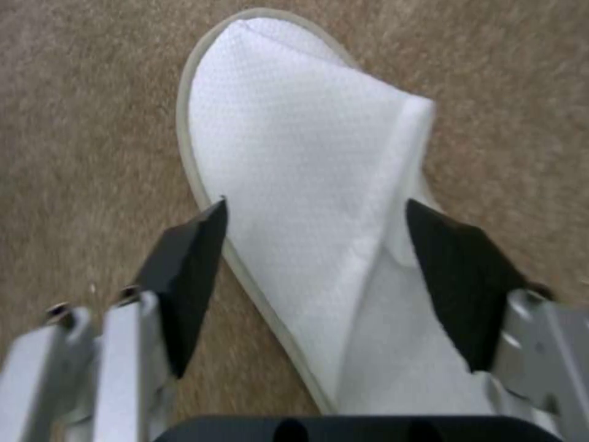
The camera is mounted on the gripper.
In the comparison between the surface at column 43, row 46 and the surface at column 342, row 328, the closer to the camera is the surface at column 342, row 328.
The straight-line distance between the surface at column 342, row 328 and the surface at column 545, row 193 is 13 cm.
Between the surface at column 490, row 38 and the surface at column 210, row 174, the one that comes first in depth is the surface at column 210, row 174.
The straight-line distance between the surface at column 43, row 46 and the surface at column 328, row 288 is 23 cm.
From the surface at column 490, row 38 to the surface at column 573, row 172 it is 8 cm.
